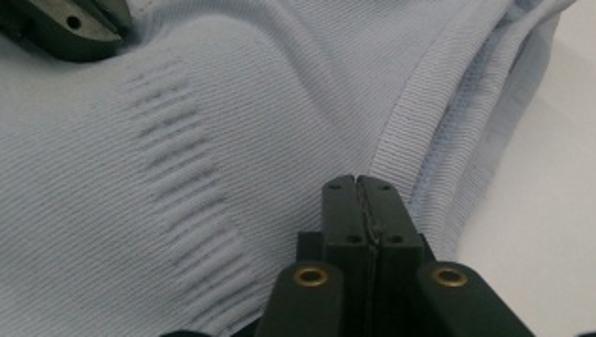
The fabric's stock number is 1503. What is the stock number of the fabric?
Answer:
The fabric's stock number is 1503.
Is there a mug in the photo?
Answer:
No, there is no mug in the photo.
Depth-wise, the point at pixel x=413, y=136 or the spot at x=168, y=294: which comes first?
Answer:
the spot at x=168, y=294
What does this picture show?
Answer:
A black gripper is at a fold of pale blue-grey knitted fabric lying on a white surface, with part of another dark tool at the top left.
